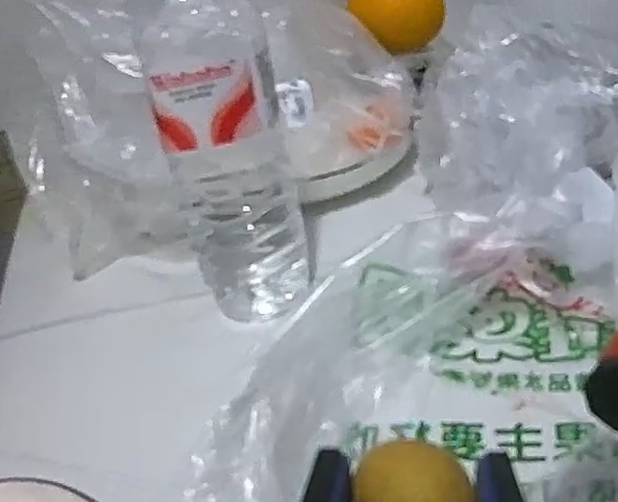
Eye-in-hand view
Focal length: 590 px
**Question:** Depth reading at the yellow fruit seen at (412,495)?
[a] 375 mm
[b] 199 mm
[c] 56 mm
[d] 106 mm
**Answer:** d

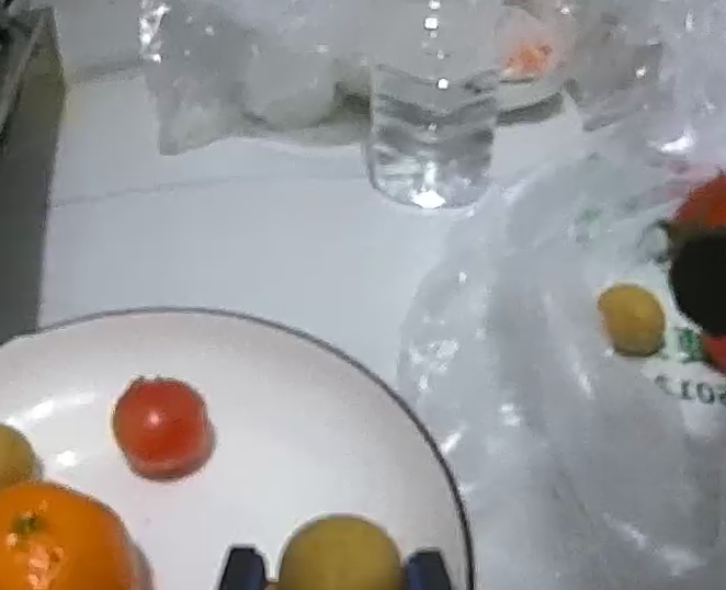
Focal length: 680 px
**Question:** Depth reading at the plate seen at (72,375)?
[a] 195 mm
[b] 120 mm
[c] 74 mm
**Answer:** a

